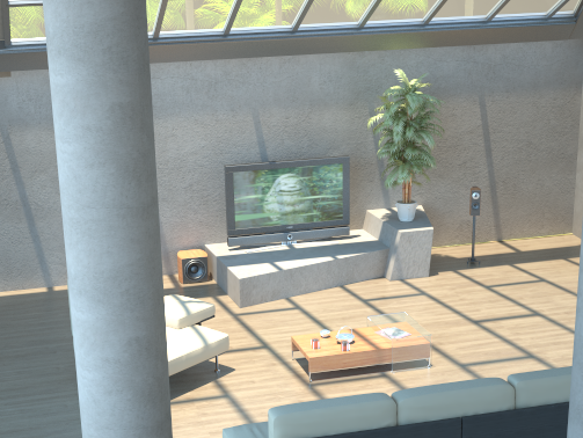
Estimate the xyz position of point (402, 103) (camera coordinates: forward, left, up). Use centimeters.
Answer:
(1260, -133, 138)

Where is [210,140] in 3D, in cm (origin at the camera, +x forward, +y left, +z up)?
(1268, 100, 95)

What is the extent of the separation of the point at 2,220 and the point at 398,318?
503cm

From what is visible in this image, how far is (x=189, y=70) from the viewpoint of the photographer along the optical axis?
12.4 m

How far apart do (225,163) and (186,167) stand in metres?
0.50

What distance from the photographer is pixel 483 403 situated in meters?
7.09

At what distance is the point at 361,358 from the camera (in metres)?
9.61

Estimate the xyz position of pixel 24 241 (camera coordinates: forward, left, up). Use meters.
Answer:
(12.32, 3.22, -0.27)

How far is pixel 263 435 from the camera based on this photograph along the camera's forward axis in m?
7.16

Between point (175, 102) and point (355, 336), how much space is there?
13.4ft

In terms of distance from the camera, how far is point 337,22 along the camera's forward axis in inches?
450

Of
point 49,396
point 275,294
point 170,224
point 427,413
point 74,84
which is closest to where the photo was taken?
point 74,84

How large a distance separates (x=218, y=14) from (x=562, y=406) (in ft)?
18.3

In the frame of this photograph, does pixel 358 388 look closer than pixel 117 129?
No

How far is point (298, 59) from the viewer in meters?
12.8

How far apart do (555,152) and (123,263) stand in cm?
1100

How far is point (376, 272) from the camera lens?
12597 millimetres

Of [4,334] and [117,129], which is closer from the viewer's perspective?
[117,129]

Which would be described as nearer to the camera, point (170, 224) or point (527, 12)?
point (527, 12)

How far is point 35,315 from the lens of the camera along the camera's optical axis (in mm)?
11495

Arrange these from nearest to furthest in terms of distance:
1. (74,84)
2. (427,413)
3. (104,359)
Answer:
(74,84)
(104,359)
(427,413)

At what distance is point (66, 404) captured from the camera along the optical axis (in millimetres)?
9104

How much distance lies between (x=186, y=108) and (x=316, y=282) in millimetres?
2636
